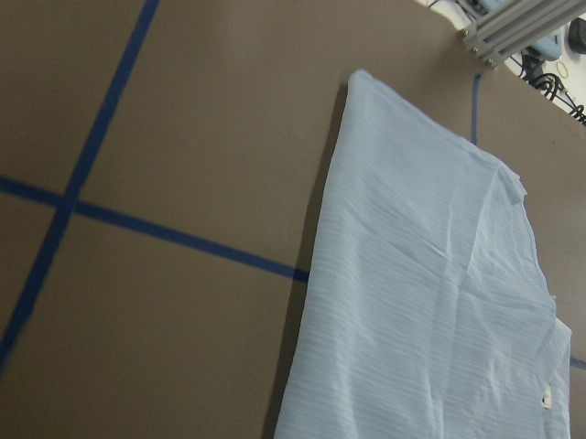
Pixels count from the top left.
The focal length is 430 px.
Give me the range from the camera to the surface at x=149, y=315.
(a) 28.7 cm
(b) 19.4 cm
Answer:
(a)
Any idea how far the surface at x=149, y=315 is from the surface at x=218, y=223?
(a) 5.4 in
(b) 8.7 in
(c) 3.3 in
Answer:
(c)
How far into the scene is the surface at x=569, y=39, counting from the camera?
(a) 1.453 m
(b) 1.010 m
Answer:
(b)
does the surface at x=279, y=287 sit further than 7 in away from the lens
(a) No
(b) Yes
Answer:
(b)
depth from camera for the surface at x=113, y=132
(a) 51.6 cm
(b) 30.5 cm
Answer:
(b)
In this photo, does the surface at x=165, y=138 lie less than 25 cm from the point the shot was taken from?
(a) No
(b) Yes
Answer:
(a)
